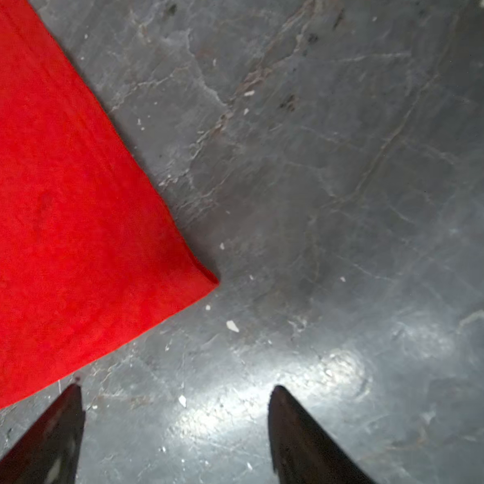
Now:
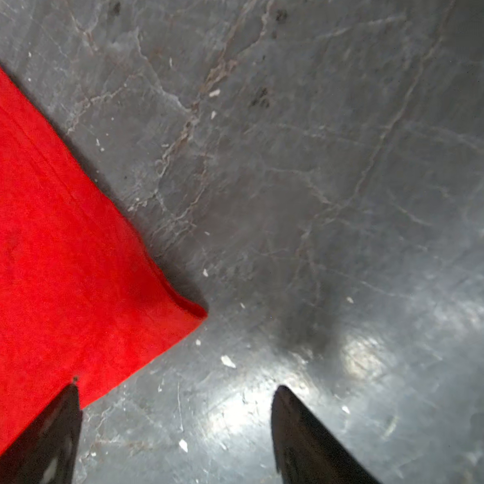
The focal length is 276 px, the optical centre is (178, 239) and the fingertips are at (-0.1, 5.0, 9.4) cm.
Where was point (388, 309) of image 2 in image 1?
[373, 289]
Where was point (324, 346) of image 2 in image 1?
[317, 317]
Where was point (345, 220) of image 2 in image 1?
[346, 212]
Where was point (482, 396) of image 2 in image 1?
[439, 366]
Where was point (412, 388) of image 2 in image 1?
[384, 357]
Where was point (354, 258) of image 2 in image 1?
[350, 244]
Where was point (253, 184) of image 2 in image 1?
[273, 174]
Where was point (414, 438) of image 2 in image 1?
[382, 400]
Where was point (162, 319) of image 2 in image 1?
[179, 284]
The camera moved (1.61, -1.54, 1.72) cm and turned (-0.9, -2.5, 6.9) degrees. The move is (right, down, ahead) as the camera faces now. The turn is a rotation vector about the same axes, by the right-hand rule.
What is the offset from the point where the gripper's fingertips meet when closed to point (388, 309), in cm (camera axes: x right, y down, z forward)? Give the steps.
Same point in image 1: (373, 289)
Lens distortion: small
Corrected for the turn = (373, 289) rotated by (0.9, 2.5, -6.9) degrees = (396, 261)
Parallax in y = 261 - 309 = -48 px
Pixels from centre = 261 - 239 = 22 px
Depth = (focal length * move down - pixels from centre * move ahead) / parallax = (276 * (-1.54) - 22 * 1.72) / (-48) = (-425.04 - 37.84) / (-48) = -462.88 / (-48) = 9.6 cm
Right of the camera ≈ 7.4 cm
Down from the camera ≈ 2.3 cm
From the fingertips = (right, down, depth) - fingertips = (7.4, 2.3, 9.6) - (-0.1, 5.0, 9.4) = (7.5, -2.7, 0.2) cm
Is that point where the fingertips would close? no
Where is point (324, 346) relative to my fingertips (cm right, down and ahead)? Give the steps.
Same point in image 1: (317, 317)
Lens distortion: small
Corrected for the turn = (317, 317) rotated by (0.9, 2.5, -6.9) degrees = (340, 296)
Parallax in y = 296 - 346 = -50 px
Pixels from centre = 296 - 239 = 57 px
Depth = (focal length * move down - pixels from centre * move ahead) / parallax = (276 * (-1.54) - 57 * 1.72) / (-50) = (-425.04 - 98.04) / (-50) = -523.08 / (-50) = 10.5 cm
Right of the camera ≈ 5.6 cm
Down from the camera ≈ 3.8 cm
From the fingertips = (right, down, depth) - fingertips = (5.6, 3.8, 10.5) - (-0.1, 5.0, 9.4) = (5.7, -1.2, 1.1) cm
Is that point where the fingertips would close? no
